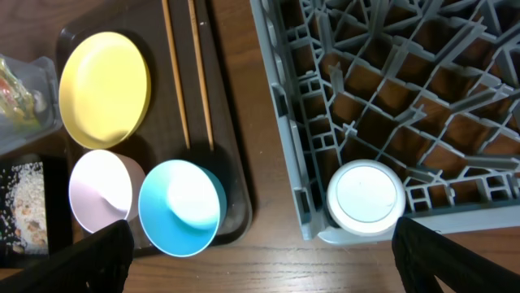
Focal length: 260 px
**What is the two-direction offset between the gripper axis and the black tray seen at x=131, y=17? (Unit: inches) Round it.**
8 to the left, 3 up

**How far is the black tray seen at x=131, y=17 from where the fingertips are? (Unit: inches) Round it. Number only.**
18

